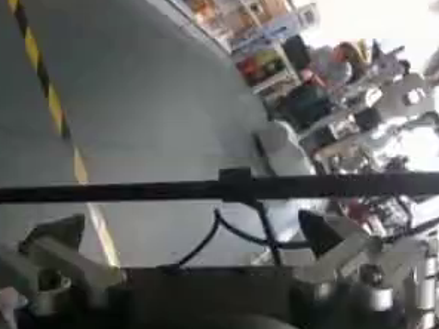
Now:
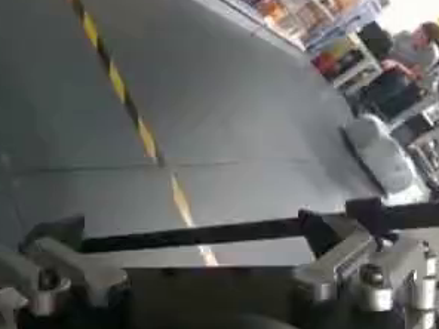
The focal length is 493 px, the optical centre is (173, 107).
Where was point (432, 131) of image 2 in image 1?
[336, 144]
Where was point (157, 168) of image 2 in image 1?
[61, 140]
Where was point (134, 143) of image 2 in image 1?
[42, 112]
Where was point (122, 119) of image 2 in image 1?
[33, 87]
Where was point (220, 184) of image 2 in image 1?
[125, 165]
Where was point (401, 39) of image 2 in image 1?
[320, 54]
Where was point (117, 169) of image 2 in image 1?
[19, 134]
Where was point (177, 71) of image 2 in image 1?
[97, 50]
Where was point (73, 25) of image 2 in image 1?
out of view
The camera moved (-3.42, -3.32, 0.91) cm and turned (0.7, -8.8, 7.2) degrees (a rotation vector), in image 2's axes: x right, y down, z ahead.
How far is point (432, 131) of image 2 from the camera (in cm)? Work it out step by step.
Match in image 1: (336, 144)
Lens distortion: small
With the camera's turn undone = (336, 144) rotated by (-0.7, 8.8, -7.2) degrees = (429, 126)
Parallax in y = 126 - 131 = -5 px, too small to triangulate
Depth by eye: about 324.3 cm
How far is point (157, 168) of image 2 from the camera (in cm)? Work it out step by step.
Match in image 1: (61, 140)
Lens distortion: small
With the camera's turn undone = (61, 140) rotated by (-0.7, 8.8, -7.2) degrees = (144, 154)
Parallax in y = 154 - 168 = -14 px
Pixels from centre = 154 - 107 = 47 px
Depth = (focal length * move down - pixels from centre * move ahead) / parallax = (493 * (-3.32) - 47 * 0.91) / (-14) = (-1636.76 - 42.77) / (-14) = -1679.53 / (-14) = 120.0 cm
